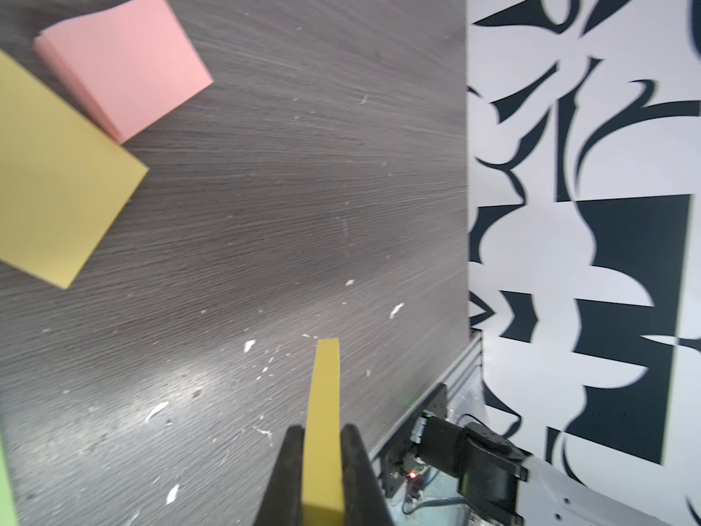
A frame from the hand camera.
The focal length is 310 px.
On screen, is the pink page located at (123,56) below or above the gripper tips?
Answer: above
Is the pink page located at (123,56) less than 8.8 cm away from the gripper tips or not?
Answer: no
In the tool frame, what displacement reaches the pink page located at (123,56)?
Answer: left 10.4 cm, up 10.7 cm, forward 13.6 cm
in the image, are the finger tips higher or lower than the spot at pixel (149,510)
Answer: higher
